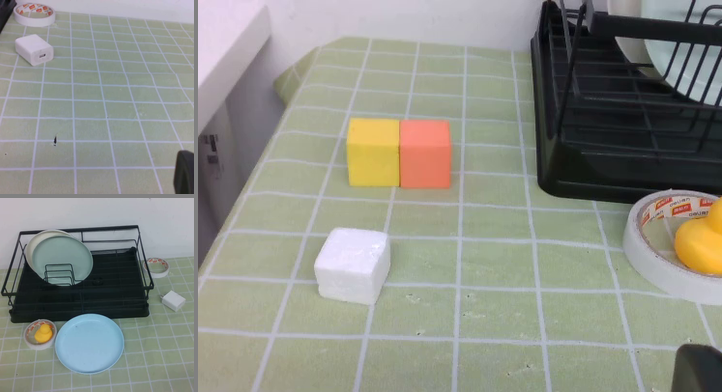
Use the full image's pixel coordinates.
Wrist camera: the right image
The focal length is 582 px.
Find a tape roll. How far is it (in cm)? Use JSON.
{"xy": [658, 268], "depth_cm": 35.5}
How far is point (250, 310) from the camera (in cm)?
32.4
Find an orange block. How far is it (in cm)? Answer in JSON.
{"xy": [425, 152], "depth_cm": 40.3}
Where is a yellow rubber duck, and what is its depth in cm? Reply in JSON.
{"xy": [716, 236], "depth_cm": 36.4}
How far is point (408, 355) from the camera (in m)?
0.307
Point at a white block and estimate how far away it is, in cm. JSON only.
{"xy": [352, 265], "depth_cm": 32.1}
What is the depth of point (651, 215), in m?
0.406
